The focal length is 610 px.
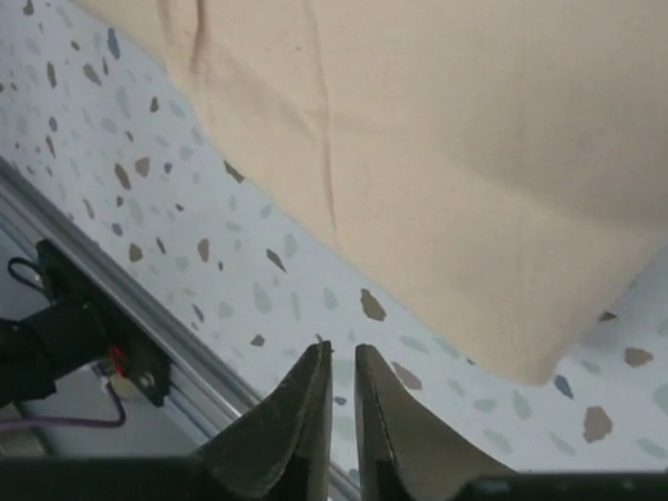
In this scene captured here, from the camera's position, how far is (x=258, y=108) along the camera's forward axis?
242 millimetres

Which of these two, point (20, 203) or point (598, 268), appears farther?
point (20, 203)

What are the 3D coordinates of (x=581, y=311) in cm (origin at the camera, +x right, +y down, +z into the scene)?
(8.1, 2.0, 19.5)

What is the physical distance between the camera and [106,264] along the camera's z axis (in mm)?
529

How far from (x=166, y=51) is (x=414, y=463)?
0.241 metres

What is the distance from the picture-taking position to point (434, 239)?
0.208 metres

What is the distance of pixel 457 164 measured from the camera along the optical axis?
0.194 meters

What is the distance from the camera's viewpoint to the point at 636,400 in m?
0.238

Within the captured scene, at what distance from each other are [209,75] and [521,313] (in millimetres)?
157

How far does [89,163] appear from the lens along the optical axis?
47.8 cm

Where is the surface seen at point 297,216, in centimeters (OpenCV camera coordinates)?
(-1.4, -1.3, 24.3)

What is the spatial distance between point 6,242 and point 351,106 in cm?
59.2

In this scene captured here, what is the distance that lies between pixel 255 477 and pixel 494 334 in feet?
0.523

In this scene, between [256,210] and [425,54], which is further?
[256,210]

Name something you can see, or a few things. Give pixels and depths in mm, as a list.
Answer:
- metal rail [62, 233]: 562 mm

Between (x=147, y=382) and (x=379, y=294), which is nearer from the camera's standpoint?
(x=379, y=294)

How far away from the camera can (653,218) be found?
170 millimetres

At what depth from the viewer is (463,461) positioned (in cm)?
7.5
